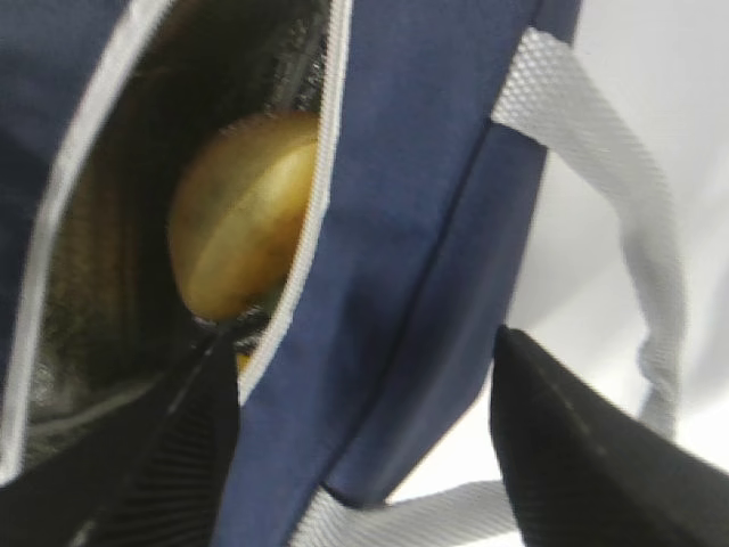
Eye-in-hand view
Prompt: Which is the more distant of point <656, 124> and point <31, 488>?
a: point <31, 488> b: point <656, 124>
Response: b: point <656, 124>

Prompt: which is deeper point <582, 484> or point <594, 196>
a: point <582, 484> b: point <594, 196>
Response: b: point <594, 196>

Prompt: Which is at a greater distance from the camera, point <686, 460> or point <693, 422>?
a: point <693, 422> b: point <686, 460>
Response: a: point <693, 422>

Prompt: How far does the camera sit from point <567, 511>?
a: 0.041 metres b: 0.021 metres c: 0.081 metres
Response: c: 0.081 metres

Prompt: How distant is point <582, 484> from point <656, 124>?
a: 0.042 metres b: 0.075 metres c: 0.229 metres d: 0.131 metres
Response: c: 0.229 metres

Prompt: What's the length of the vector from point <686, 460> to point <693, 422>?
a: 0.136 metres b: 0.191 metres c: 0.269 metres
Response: b: 0.191 metres

